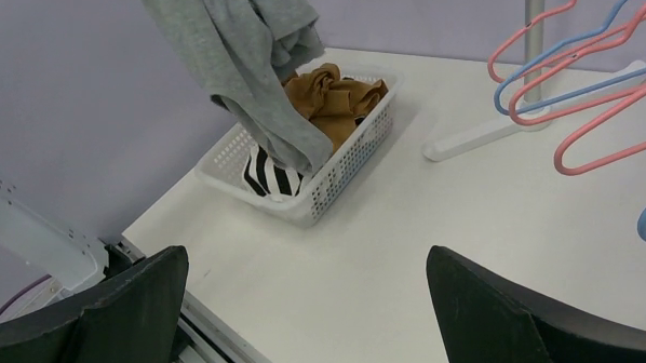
Input: Could you estimate how far the grey garment seen at (228, 10) is from the camera? Answer in inches.
Output: 19.4 inches
Input: Estimate the left/right move needed to align the gripper with the grey garment seen at (228, 10). Answer in inches.
Output: 3.7 inches to the left
